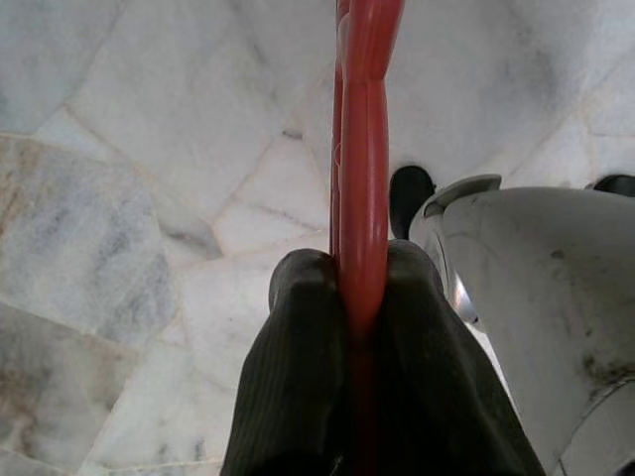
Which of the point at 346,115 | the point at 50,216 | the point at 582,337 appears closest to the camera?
the point at 346,115

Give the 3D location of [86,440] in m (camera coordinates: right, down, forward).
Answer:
(-0.456, 0.394, 0.776)

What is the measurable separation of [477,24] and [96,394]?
894 millimetres

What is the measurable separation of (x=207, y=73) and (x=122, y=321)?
452 millimetres

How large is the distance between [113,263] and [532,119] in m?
0.70

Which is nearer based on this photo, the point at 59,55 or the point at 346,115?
the point at 346,115

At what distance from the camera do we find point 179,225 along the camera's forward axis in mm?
668

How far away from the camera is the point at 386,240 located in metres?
0.07

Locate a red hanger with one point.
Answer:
(364, 149)

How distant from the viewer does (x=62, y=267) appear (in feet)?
2.34

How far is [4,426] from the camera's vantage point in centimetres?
79.8

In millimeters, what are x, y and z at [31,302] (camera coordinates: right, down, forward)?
(-535, 120, 736)

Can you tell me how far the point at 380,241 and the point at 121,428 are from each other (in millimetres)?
872

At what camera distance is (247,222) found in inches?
25.63

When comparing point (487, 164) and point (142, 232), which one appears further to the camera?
point (142, 232)

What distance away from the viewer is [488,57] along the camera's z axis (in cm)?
56.2

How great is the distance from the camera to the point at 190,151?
643 mm

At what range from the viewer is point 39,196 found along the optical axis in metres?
0.69
